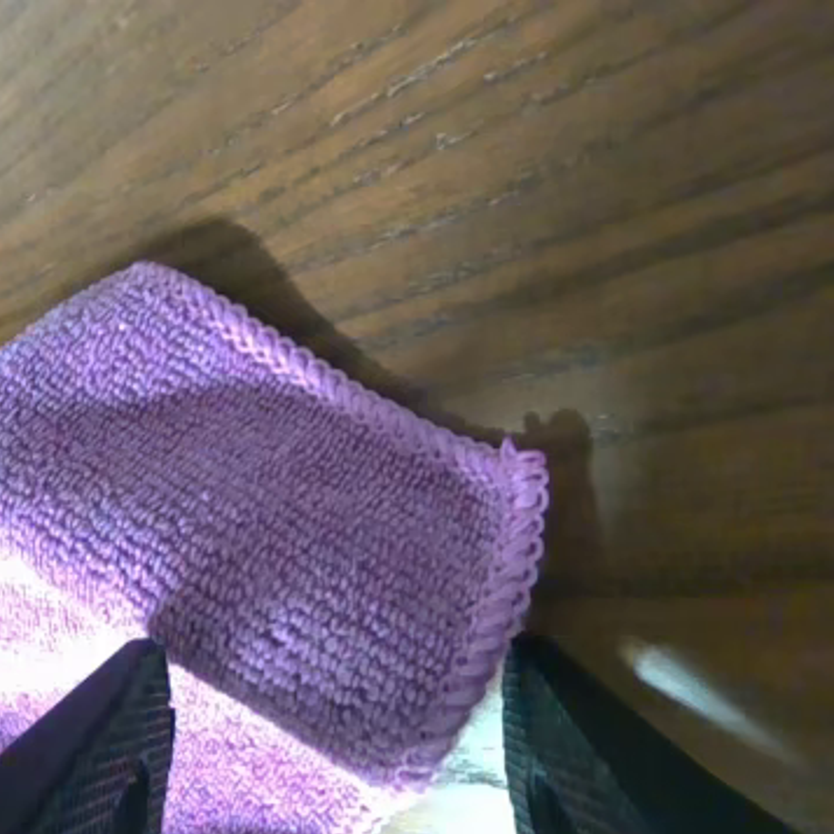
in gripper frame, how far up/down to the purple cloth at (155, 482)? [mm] Up by 22 millimeters
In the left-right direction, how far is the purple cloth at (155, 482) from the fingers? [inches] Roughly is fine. Left by 1 inch
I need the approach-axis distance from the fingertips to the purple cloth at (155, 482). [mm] Approximately 15 millimeters
